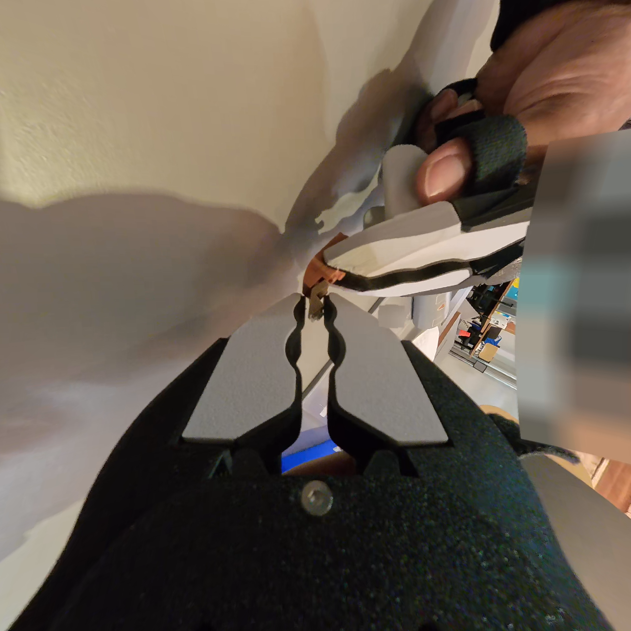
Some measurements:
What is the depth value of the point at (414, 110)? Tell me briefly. Close to 171 mm.
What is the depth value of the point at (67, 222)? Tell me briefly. Close to 77 mm.
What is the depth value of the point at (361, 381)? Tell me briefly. Close to 79 mm.
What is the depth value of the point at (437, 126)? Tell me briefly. Close to 138 mm.
